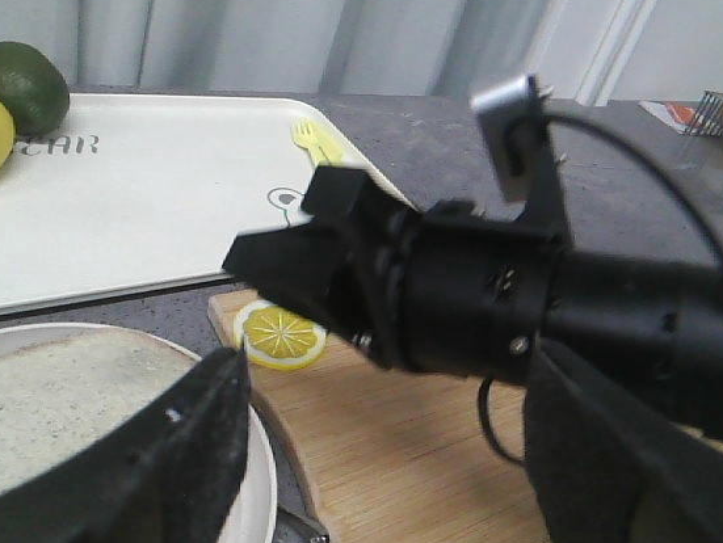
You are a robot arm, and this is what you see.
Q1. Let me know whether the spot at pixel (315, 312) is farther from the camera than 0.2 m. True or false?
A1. True.

